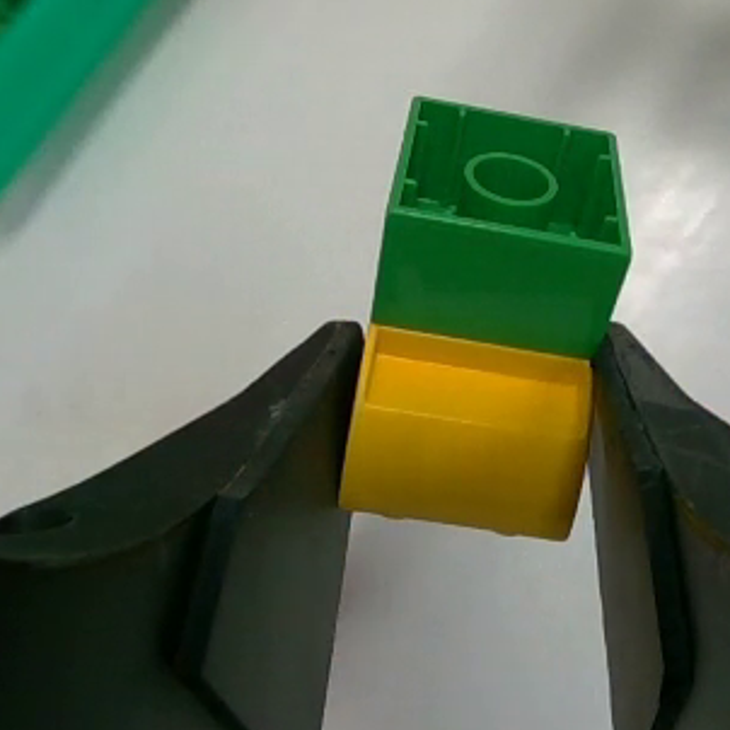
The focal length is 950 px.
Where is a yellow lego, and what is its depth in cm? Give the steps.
Position in the image: (470, 431)
Opposite edges: (455, 522), (484, 343)
Size in the image = sqrt((484 - 455)^2 + (522 - 343)^2) = 181 px
Real size: about 2.5 cm
Distance = focal length * real size / size in the image = 950 * 2.5 / 181 = 13.1 cm
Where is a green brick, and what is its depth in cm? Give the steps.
Position in the image: (508, 226)
Opposite edges: (387, 208), (630, 254)
Size in the image = sqrt((630 - 387)^2 + (254 - 208)^2) = 247 px
Real size: about 3.2 cm
Distance = focal length * real size / size in the image = 950 * 3.2 / 247 = 12.3 cm
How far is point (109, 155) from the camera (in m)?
0.34
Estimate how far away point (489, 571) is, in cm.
30.8
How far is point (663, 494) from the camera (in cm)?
8.1
